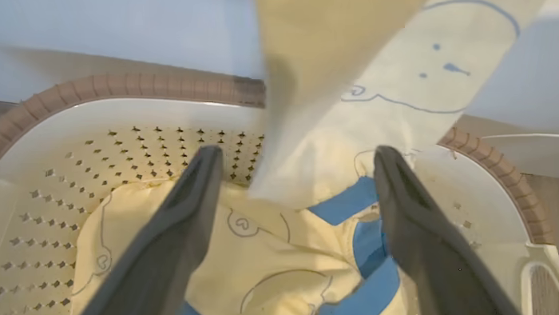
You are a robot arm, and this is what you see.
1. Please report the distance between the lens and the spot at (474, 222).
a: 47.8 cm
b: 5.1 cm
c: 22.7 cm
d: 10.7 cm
c
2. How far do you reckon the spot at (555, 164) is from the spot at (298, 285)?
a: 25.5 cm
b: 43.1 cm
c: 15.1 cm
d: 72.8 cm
a
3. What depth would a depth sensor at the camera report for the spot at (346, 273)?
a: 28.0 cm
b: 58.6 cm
a
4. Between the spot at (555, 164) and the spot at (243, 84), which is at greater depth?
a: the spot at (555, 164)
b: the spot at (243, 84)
a
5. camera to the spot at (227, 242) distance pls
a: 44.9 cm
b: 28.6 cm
b
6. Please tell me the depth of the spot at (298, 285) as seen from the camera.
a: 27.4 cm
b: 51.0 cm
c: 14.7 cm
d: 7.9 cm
a
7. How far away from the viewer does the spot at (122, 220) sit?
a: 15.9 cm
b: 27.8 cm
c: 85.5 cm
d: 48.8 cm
b
